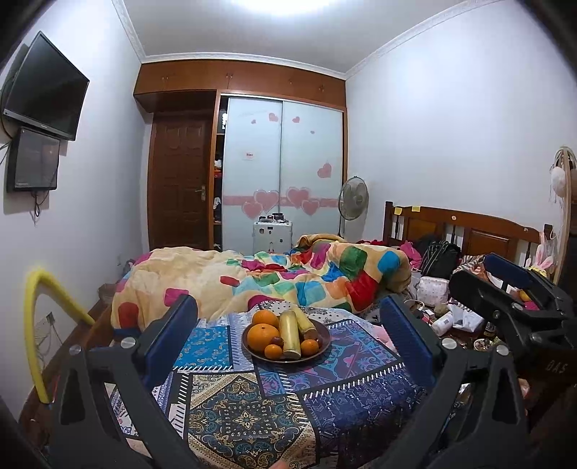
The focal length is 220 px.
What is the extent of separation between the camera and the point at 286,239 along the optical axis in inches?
80.46

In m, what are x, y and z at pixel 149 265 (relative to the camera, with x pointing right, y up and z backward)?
(-0.600, -0.139, -0.807)

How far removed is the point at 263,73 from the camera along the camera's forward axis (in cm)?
204.3

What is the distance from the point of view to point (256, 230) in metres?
2.02

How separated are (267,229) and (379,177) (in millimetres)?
1188

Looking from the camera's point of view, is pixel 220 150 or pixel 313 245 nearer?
pixel 313 245

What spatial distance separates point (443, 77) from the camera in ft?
3.40

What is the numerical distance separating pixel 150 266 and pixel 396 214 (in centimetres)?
180.3

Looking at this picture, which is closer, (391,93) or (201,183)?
(391,93)

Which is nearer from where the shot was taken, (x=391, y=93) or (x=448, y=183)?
(x=448, y=183)

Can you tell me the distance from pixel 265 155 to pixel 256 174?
225 mm

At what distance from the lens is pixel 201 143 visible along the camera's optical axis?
255.1 centimetres

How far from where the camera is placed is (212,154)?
2.09m

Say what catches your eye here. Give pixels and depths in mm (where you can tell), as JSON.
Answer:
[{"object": "patterned cloth", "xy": [234, 407], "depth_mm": 257}, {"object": "yellow foam bar", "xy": [29, 324]}, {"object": "rumpled colourful blanket", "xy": [288, 274]}, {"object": "dark brown plate", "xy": [326, 341], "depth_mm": 432}]

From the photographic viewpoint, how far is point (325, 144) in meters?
2.42

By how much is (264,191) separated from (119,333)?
1.97m

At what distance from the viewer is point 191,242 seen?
2697 mm

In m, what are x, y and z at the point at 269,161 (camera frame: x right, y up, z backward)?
(-0.207, 0.765, -2.293)
